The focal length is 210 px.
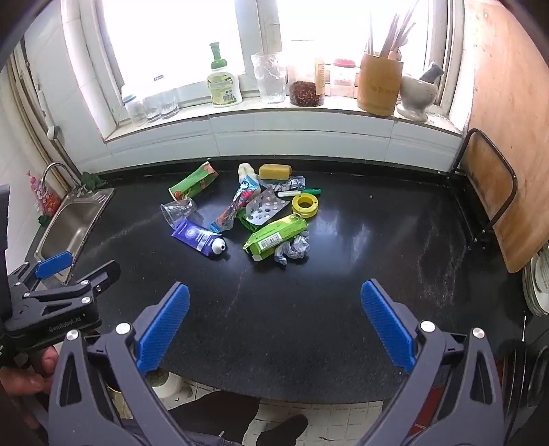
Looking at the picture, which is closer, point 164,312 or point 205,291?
point 164,312

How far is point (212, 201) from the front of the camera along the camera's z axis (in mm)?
508

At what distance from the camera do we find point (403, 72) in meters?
0.326

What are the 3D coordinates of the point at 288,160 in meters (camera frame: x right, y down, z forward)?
(0.032, -0.167, 0.522)

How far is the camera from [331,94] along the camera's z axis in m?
0.442

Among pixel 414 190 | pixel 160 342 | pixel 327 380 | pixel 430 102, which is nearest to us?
pixel 160 342

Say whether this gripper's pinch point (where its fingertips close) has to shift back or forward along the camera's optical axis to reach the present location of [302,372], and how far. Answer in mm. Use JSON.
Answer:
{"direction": "forward", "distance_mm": 143}

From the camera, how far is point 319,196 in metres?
0.486

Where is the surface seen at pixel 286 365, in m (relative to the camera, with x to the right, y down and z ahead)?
(0.016, 0.223, 0.281)

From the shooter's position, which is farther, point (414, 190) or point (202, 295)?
point (414, 190)

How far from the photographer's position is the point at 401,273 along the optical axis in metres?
0.351

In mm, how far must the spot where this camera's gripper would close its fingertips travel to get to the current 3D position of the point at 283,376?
247

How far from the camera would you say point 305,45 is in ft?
1.205

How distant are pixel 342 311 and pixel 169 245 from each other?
1.271ft

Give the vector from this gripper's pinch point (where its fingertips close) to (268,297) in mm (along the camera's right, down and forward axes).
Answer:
(-14, 91, 226)

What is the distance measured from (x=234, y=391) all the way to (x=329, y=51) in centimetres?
72.8

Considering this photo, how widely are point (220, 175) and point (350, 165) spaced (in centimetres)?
35.3

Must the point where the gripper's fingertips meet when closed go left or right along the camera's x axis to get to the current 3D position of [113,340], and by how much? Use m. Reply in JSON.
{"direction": "left", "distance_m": 0.066}

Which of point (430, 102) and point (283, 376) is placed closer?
point (283, 376)

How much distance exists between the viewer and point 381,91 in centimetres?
33.7

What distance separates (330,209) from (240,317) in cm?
29.4

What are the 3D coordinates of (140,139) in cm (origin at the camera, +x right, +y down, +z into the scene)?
(-42.3, -26.8, 51.7)

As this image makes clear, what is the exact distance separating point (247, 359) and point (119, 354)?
29.6 centimetres

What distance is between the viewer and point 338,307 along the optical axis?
33.2 cm

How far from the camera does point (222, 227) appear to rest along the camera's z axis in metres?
0.435

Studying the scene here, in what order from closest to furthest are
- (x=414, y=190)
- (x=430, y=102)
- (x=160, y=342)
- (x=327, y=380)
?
(x=160, y=342) → (x=327, y=380) → (x=430, y=102) → (x=414, y=190)

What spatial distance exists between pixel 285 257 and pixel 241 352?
0.635 feet
